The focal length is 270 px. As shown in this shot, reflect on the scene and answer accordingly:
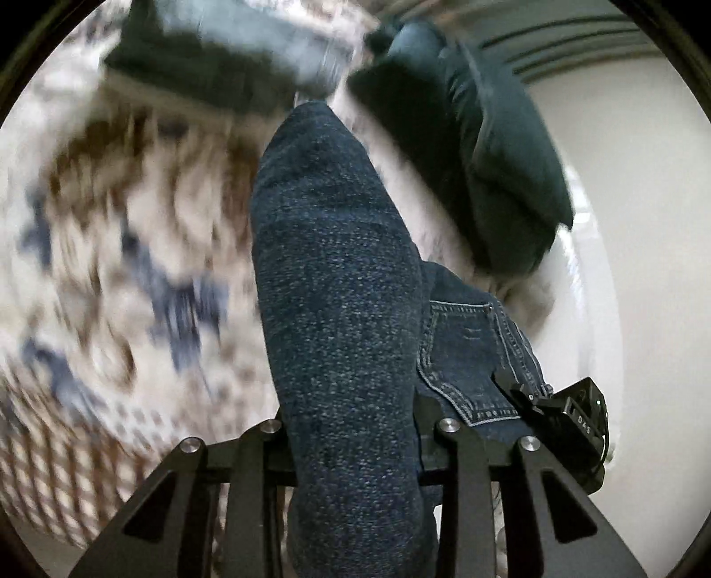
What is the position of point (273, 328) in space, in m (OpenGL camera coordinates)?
(-0.026, -0.008, -0.084)

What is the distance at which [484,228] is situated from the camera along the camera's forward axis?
0.679m

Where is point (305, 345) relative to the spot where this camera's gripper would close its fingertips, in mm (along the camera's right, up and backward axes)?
(-14, 22, 54)

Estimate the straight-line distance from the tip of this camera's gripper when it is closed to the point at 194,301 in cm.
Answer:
20.0

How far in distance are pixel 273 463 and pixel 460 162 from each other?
2.427 ft

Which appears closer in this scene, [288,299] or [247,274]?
[288,299]

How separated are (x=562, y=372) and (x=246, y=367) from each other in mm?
907

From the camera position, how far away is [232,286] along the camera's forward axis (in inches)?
10.77

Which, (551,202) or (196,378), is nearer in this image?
(196,378)

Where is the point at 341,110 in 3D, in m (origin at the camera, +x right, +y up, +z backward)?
(-0.031, 0.388, -0.453)

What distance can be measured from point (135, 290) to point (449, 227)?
27.86 inches

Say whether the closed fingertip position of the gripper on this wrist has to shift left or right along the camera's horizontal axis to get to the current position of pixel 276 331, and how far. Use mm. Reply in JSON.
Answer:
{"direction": "left", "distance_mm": 25}

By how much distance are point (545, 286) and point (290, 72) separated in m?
0.863

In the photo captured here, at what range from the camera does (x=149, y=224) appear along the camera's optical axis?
21.1 cm

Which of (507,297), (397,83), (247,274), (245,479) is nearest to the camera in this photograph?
(245,479)

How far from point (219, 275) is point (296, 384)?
0.775ft

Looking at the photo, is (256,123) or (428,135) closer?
(256,123)

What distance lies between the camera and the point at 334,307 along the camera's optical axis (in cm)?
8.0

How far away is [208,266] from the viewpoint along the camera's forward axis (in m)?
0.256

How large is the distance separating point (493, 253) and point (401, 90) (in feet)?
1.702

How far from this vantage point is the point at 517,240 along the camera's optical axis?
638 millimetres

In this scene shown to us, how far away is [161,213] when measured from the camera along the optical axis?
22.1 cm

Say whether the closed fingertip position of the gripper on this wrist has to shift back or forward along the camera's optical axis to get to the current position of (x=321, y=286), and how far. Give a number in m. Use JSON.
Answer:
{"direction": "back", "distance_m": 0.047}

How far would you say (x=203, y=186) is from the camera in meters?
0.257

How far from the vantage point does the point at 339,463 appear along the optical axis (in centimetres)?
6.0

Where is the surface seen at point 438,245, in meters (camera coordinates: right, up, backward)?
(0.196, 0.137, -0.626)

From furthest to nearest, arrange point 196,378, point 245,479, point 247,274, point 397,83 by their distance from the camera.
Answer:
1. point 397,83
2. point 247,274
3. point 196,378
4. point 245,479
